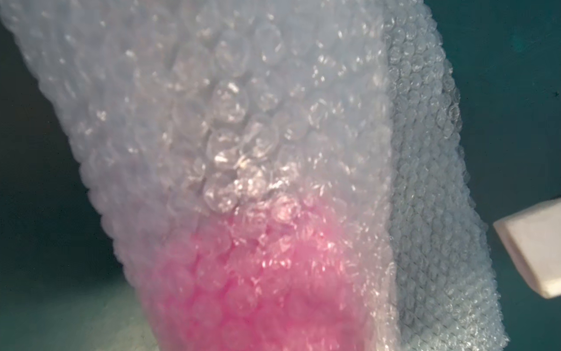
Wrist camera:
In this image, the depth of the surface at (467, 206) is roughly 21.5cm.
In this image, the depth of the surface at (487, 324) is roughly 22.3cm.
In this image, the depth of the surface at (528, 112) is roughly 24.1cm.
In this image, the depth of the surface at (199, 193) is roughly 6.8cm.
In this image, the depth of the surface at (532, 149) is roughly 24.3cm.
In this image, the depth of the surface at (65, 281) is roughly 13.4cm.
